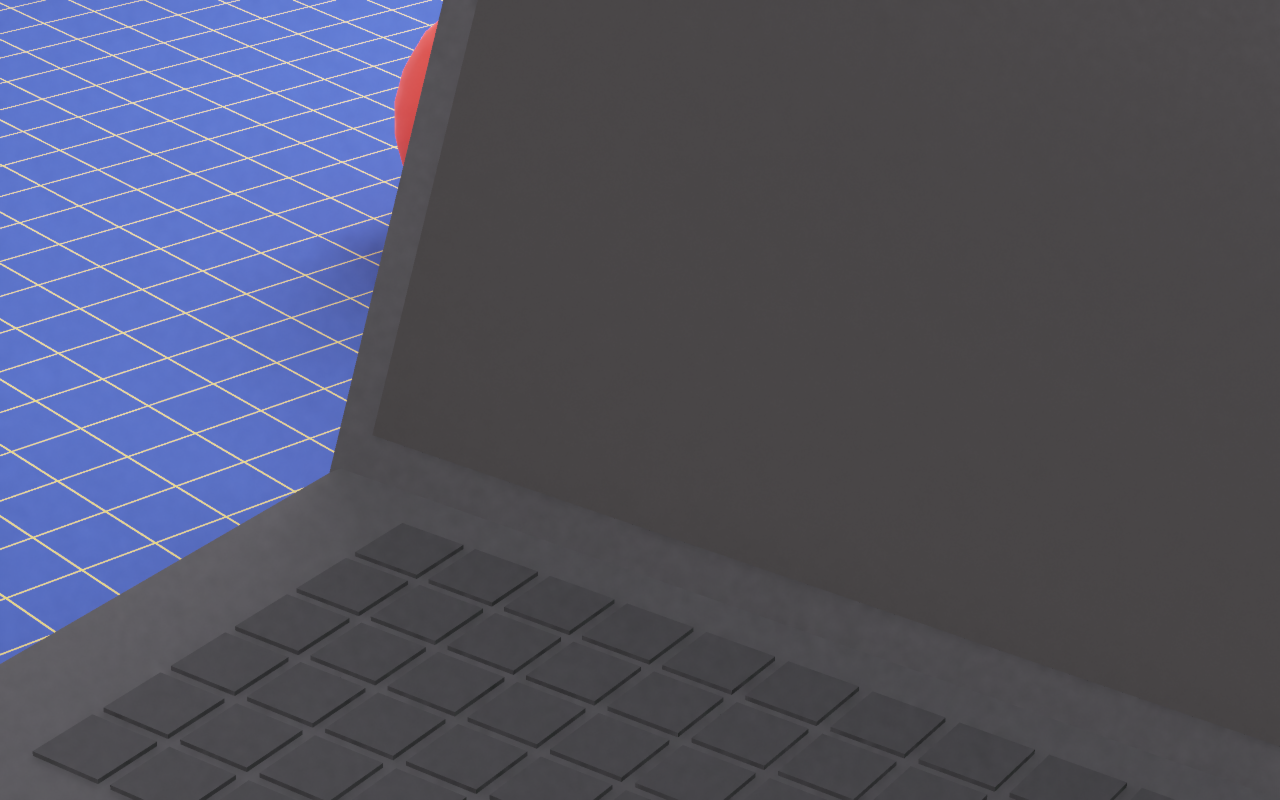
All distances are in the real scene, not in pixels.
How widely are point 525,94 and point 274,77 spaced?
29.1 cm

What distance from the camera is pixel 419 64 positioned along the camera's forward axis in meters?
0.79

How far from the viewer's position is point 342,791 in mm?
561

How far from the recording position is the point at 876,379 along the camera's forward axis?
613mm

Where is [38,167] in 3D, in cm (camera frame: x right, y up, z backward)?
(-16.7, 6.5, -86.1)

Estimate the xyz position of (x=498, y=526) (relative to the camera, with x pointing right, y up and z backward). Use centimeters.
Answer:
(-3.0, -2.7, -65.5)

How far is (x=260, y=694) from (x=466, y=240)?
121 mm

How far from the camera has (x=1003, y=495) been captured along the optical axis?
1.964 ft

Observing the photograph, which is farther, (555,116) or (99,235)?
(99,235)

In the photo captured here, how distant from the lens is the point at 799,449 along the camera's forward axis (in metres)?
0.62

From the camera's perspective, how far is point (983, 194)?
0.60 meters

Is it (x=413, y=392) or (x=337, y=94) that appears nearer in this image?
(x=413, y=392)

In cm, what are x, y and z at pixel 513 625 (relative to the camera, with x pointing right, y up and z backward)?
(-2.5, -4.5, -61.6)

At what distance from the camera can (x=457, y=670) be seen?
0.60 metres

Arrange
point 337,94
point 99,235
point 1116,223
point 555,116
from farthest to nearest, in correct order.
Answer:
point 337,94
point 99,235
point 555,116
point 1116,223

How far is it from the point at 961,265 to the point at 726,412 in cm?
5.9

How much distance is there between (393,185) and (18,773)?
1.059 ft

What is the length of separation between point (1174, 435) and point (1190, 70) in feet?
0.23

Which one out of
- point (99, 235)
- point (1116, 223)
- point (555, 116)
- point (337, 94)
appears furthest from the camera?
point (337, 94)

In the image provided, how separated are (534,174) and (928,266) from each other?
9.4 centimetres

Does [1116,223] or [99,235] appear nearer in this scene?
[1116,223]

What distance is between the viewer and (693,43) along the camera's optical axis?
0.64 m

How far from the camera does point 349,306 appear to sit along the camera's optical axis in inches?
30.85
